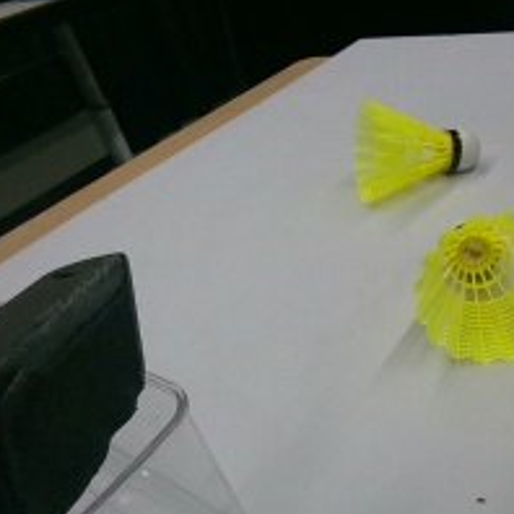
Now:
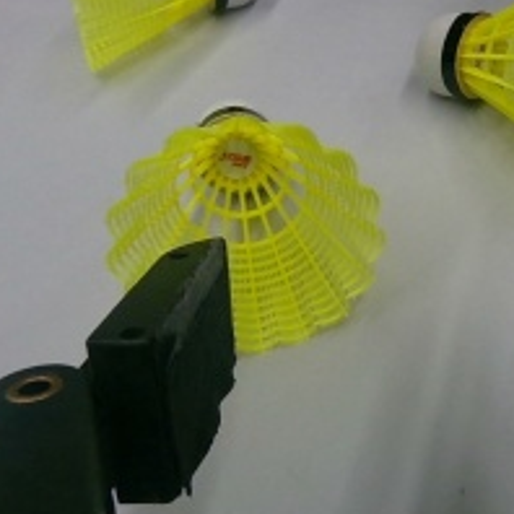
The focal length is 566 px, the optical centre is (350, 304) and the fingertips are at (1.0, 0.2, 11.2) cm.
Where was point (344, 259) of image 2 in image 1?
out of view
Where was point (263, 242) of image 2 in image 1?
[487, 303]
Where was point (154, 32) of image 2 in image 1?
[408, 182]
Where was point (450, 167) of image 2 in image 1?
out of view
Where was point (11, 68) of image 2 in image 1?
[309, 199]
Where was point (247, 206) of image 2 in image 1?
[477, 282]
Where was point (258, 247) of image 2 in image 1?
[484, 305]
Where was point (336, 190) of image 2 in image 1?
out of view
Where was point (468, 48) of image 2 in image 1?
out of view
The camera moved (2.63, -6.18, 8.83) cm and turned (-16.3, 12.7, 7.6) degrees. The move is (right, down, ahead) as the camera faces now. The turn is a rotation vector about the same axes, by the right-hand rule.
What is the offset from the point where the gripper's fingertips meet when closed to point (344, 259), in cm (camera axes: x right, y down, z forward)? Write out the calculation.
In image 1: out of view, so can't triangulate
Depth ~ 15.9 cm
Right of the camera = (x - centre x) * depth / focal length = (344 - 350) * 15.9 / 566 = -0.2 cm
Down from the camera = (y - centre y) * depth / focal length = (259 - 304) * 15.9 / 566 = -1.3 cm
From the fingertips = (right, down, depth) - fingertips = (-0.2, -1.3, 15.9) - (1.0, 0.2, 11.2) = (-1.2, -1.5, 4.7) cm
If I closed now, would that point be between the fingertips? no
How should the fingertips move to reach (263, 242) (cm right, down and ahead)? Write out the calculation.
In image 1: (487, 303)
Lens distortion: small
Without the rotation = (487, 303) rotated by (16.3, -12.7, -7.6) degrees = (349, 129)
Disparity in y = 129 - 242 = -113 px
Pixels from centre = 129 - 304 = -175 px
Depth = (focal length * move down - pixels from centre * move ahead) / disparity = (566 * (-6.18) - (-175) * 8.83) / (-113) = (-3497.88 - (-1545.25)) / (-113) = -1952.63 / (-113) = 17.3 cm
Right of the camera = (x - centre x) * depth / focal length = (263 - 350) * 17.3 / 566 = -2.7 cm
Down from the camera = (y - centre y) * depth / focal length = (242 - 304) * 17.3 / 566 = -1.9 cm
From the fingertips = (right, down, depth) - fingertips = (-2.7, -1.9, 17.3) - (1.0, 0.2, 11.2) = (-3.7, -2.1, 6.1) cm
If I closed now, would that point be between the fingertips? no
